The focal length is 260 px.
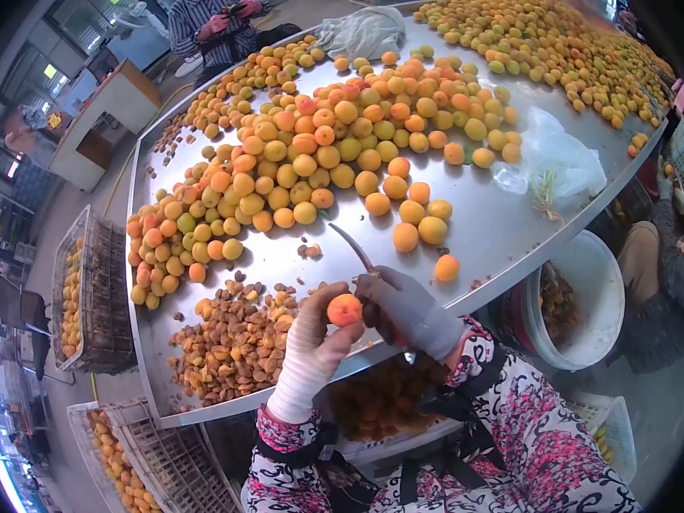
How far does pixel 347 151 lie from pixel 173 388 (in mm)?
633

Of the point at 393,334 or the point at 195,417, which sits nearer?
the point at 393,334

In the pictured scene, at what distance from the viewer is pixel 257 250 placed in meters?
0.515

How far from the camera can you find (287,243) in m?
0.504

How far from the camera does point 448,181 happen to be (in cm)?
48.2

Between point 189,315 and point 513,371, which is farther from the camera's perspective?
point 189,315

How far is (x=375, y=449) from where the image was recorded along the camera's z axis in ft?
1.510

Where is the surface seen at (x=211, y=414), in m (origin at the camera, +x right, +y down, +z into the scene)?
(-0.231, 0.282, 0.364)

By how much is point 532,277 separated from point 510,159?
0.240m

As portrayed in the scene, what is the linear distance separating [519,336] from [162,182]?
111.4cm

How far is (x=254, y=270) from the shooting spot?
49.8 cm

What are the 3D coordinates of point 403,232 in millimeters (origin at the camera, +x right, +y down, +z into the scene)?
(100, -39, 419)

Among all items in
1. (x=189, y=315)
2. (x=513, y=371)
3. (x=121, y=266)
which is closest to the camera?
(x=513, y=371)

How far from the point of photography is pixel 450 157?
0.445m

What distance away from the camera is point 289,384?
26.1 cm

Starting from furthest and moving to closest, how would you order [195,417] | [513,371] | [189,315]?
1. [189,315]
2. [195,417]
3. [513,371]

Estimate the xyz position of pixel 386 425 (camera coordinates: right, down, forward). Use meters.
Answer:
(0.106, 0.383, 0.501)

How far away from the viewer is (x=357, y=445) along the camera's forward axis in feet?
1.700

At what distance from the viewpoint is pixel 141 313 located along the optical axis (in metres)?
0.498

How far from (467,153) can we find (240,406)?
648 mm

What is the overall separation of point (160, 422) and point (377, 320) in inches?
20.85

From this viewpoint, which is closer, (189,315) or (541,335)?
(541,335)

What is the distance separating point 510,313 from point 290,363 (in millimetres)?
564
